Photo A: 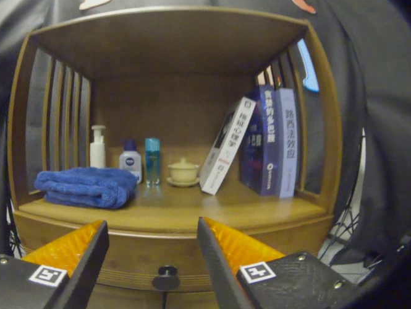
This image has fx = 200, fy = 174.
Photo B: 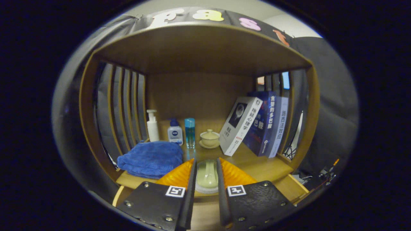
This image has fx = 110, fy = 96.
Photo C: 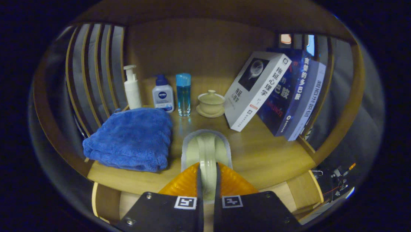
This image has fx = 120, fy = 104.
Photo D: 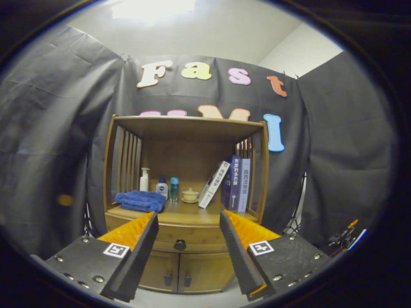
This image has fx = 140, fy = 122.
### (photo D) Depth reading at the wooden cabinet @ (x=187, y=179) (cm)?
The distance from the camera to the wooden cabinet @ (x=187, y=179) is 74.8 centimeters.

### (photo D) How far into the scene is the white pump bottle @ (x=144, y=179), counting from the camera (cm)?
The white pump bottle @ (x=144, y=179) sits 63.7 centimeters from the camera.

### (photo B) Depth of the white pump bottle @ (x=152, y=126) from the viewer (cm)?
Along the camera's viewing axis, the white pump bottle @ (x=152, y=126) is 38.0 centimeters out.

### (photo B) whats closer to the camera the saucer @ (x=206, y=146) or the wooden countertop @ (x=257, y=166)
Checking the saucer @ (x=206, y=146) against the wooden countertop @ (x=257, y=166), the one with less depth is the wooden countertop.

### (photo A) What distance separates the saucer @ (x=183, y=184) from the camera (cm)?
The camera is separated from the saucer @ (x=183, y=184) by 49.5 centimeters.

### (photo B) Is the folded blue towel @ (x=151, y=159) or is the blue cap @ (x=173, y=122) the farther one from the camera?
Between the blue cap @ (x=173, y=122) and the folded blue towel @ (x=151, y=159), the one that lies farther from the camera is the blue cap.

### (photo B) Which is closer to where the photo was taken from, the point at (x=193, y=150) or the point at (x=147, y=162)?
Measured from the camera, the closer of the point at (x=193, y=150) and the point at (x=147, y=162) is the point at (x=147, y=162).

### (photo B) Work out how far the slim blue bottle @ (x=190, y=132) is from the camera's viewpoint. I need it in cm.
The camera is separated from the slim blue bottle @ (x=190, y=132) by 40.1 centimeters.

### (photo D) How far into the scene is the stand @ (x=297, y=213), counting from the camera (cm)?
The stand @ (x=297, y=213) has a depth from the camera of 98.5 centimeters.

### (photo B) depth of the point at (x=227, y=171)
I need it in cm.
Measured from the camera, the point at (x=227, y=171) is 10.1 centimeters away.

